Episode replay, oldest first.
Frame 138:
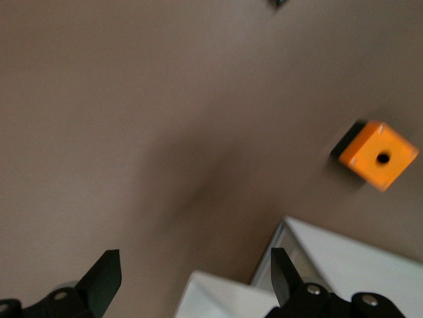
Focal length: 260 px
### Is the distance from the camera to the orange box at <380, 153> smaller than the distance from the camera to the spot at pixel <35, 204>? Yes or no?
yes

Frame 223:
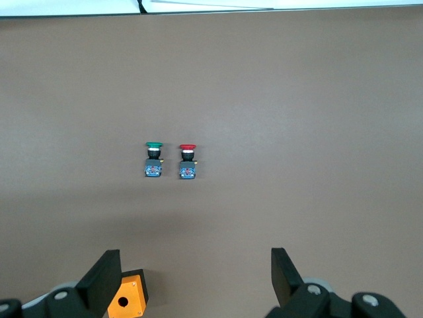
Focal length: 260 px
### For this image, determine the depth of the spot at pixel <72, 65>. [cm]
58.8 centimetres

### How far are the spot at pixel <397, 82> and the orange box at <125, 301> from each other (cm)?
80.9 centimetres

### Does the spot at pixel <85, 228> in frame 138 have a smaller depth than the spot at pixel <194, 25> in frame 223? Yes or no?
yes

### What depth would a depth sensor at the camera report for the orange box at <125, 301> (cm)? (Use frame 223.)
55.2 centimetres

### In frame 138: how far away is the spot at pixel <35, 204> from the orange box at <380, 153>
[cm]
58.8 centimetres

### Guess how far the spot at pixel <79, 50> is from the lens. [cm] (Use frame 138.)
39.3 centimetres

